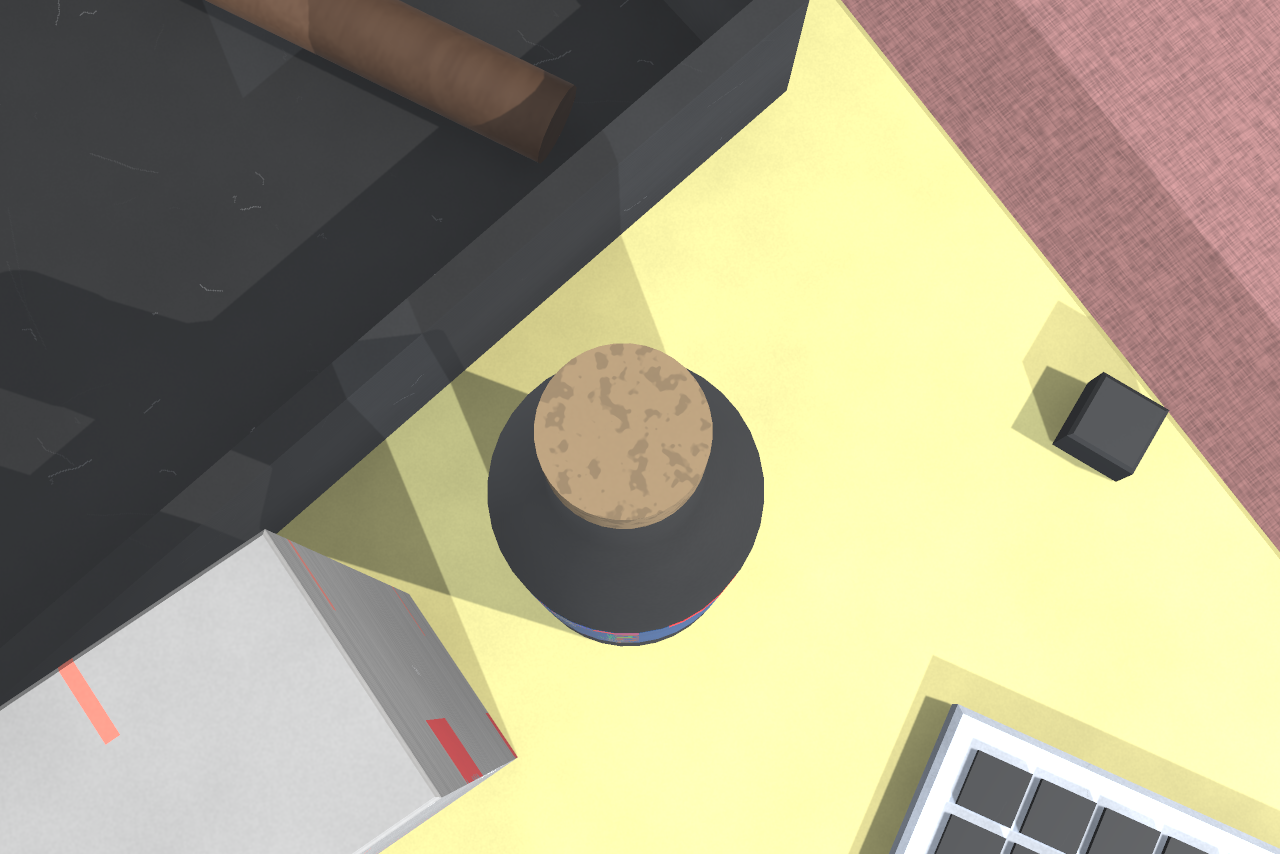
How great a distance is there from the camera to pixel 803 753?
21.13 inches

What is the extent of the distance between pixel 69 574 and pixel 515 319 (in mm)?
147

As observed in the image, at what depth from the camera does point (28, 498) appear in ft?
1.783

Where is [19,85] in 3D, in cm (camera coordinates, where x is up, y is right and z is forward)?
(10.1, -18.4, 56.1)

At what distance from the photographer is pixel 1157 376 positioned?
1.476 metres

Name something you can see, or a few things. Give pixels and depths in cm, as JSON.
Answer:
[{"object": "bottle", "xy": [625, 494], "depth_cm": 31.5}]

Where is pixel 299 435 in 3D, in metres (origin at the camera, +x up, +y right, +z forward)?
(-0.002, -0.085, 0.474)

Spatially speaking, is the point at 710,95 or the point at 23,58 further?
the point at 23,58

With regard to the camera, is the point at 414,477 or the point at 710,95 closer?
the point at 710,95

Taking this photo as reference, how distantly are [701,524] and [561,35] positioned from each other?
0.772 feet

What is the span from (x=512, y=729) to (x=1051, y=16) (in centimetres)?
112.6

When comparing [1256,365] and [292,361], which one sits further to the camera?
[1256,365]

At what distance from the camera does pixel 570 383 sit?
0.317 metres

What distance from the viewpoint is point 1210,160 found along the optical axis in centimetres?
150.1

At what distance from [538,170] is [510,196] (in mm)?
11

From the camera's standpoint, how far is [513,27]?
0.564 metres

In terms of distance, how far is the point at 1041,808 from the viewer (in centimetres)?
51.8

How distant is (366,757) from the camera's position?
324mm
